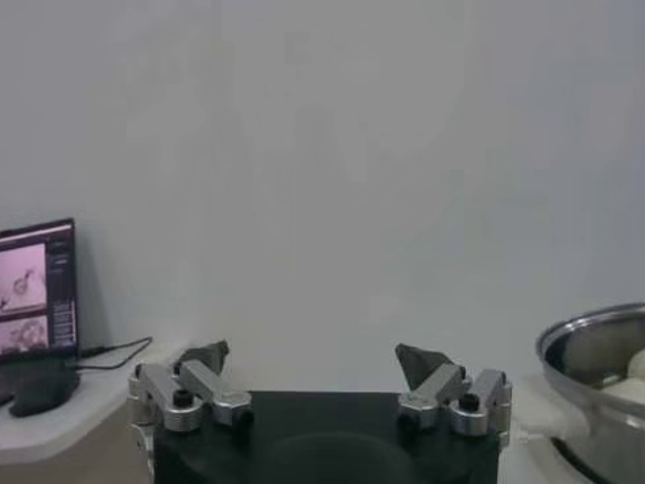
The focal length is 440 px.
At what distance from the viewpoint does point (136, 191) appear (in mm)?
766

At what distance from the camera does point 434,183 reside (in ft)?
2.255

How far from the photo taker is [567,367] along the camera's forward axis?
455 mm

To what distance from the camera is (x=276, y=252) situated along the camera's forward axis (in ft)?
2.401

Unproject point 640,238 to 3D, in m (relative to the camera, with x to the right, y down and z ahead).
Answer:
(0.455, -0.005, 0.644)

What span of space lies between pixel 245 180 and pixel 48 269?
39.2cm

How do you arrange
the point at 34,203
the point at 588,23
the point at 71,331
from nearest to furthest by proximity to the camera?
1. the point at 588,23
2. the point at 71,331
3. the point at 34,203

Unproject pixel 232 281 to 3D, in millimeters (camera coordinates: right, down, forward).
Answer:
(-156, 69, 745)

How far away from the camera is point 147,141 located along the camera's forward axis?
759mm

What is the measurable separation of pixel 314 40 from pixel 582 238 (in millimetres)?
512

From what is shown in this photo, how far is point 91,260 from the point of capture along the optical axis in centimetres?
78.4

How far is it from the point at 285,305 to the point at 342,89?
0.367 m

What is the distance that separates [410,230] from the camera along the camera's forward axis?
27.40 inches

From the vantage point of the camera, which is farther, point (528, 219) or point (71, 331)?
point (71, 331)

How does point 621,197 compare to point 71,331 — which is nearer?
point 621,197

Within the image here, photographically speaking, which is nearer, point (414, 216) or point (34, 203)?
point (414, 216)

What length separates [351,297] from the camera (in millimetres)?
715

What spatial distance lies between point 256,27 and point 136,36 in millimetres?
223

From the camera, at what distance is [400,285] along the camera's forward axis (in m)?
0.702

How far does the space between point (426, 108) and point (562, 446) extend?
1.626 feet

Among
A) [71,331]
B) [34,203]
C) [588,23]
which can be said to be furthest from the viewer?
[34,203]

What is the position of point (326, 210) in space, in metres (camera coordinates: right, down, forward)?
(0.006, -0.052, 0.716)

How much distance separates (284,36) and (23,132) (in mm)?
533
